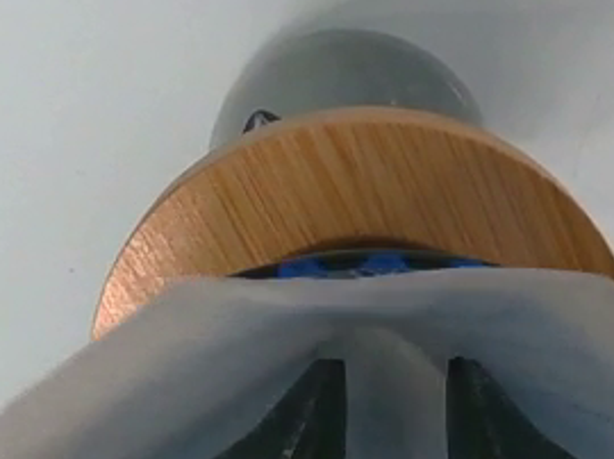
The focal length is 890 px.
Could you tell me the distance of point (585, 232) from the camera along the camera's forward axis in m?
0.153

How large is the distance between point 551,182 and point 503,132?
0.142 metres

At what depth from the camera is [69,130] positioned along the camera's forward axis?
0.976 ft

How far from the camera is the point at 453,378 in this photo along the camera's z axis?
5.08 inches

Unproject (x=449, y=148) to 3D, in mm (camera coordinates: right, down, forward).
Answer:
(24, -14, 151)

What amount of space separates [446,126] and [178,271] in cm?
5.2

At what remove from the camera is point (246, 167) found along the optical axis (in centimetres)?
15.2

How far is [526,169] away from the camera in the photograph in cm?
15.2

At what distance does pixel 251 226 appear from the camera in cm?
15.4

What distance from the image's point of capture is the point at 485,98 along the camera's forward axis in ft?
0.944

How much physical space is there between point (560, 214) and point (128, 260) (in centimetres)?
7.5

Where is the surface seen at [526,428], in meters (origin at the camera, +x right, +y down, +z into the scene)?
(0.026, 0.024, 0.104)

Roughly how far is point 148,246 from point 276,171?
25 mm

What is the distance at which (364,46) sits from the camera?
0.917 ft

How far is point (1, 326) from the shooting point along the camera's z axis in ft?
1.056

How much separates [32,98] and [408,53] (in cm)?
12.0

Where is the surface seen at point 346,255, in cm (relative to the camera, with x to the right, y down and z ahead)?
(0.7, 0.5, 15.5)

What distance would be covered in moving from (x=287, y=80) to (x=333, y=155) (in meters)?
0.135
